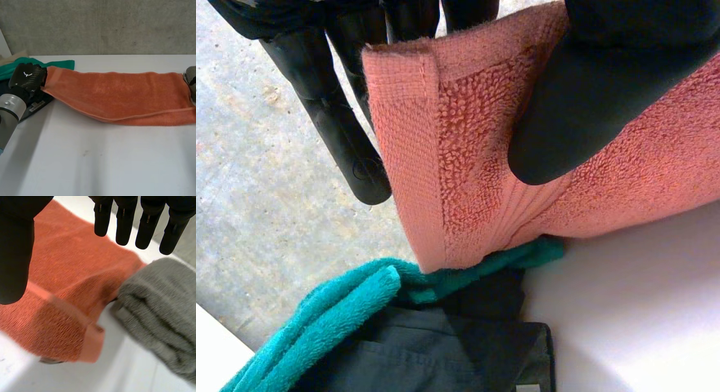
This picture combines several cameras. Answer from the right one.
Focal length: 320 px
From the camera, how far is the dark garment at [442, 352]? 25.4 cm
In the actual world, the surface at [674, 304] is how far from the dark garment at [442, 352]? 17.1 cm
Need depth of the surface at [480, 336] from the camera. 26.0 cm
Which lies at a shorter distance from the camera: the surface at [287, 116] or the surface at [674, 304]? the surface at [674, 304]
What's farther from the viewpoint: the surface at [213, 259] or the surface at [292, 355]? the surface at [213, 259]
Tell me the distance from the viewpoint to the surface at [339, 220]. 60.1 cm
